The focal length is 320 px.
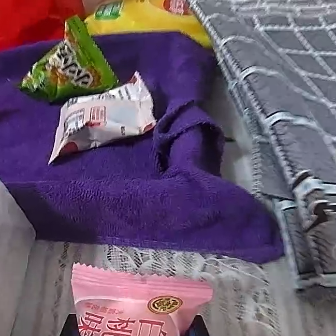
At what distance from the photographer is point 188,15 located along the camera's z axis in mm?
316

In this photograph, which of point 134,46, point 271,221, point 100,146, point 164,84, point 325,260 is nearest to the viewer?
point 325,260

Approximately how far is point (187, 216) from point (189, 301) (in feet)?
0.154

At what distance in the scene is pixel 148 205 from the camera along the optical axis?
0.139m

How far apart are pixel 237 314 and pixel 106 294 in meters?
0.063

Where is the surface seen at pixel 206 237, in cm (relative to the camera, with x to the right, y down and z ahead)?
(1.8, 3.2, 14.8)

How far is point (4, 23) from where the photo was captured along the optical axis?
0.276 m

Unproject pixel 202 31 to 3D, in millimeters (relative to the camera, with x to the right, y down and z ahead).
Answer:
(38, -143, 308)

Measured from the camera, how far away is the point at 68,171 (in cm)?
19.2

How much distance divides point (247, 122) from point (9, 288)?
0.178m

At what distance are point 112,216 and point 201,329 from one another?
7.0cm

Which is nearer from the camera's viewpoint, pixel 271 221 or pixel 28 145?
pixel 271 221

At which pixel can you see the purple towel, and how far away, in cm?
(107, 181), 14.1 cm

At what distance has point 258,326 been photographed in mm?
125

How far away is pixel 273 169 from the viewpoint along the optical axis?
0.170 m

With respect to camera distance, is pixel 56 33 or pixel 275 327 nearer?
pixel 275 327

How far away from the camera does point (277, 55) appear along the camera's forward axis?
0.803 ft

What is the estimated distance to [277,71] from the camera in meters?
0.191
